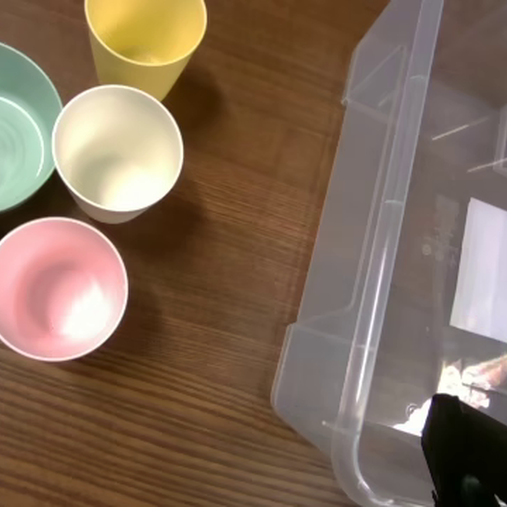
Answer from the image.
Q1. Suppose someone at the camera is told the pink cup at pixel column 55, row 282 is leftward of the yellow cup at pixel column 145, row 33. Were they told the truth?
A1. Yes

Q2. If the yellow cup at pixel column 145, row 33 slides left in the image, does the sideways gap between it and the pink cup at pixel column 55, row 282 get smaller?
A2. Yes

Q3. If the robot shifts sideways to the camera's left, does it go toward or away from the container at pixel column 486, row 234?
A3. Away from

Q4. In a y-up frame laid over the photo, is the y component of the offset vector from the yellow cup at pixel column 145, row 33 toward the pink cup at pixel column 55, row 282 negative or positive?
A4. Negative

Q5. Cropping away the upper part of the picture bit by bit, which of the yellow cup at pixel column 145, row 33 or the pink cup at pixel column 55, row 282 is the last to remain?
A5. The pink cup

